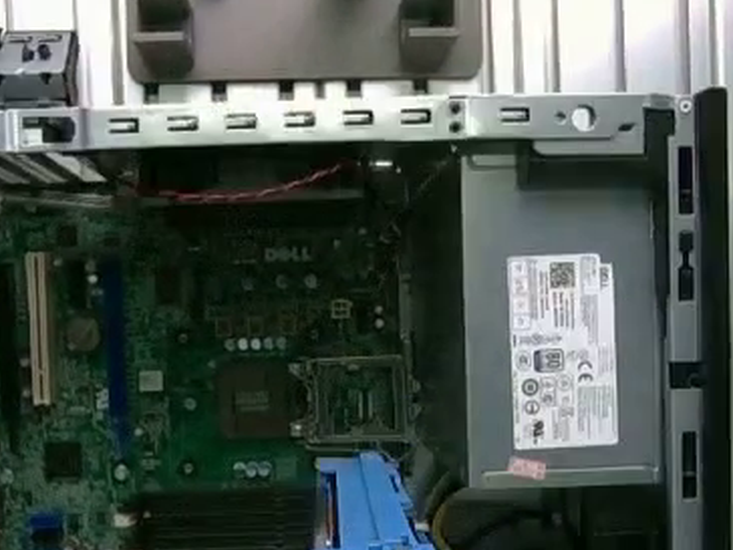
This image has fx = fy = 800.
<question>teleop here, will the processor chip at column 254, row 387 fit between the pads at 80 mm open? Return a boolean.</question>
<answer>True</answer>
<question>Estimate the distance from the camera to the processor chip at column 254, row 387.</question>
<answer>About 452 mm</answer>
